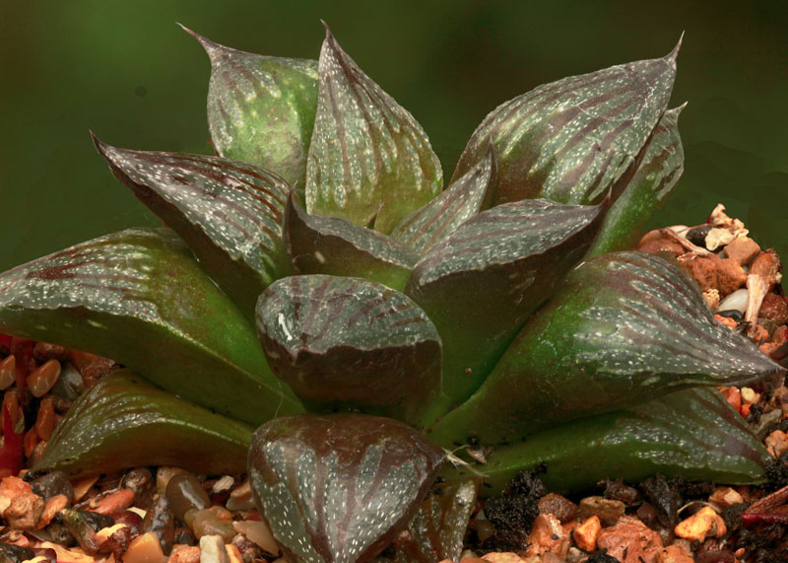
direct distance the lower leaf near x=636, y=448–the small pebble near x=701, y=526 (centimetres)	1
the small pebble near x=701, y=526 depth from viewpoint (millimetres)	129
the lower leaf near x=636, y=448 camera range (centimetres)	13
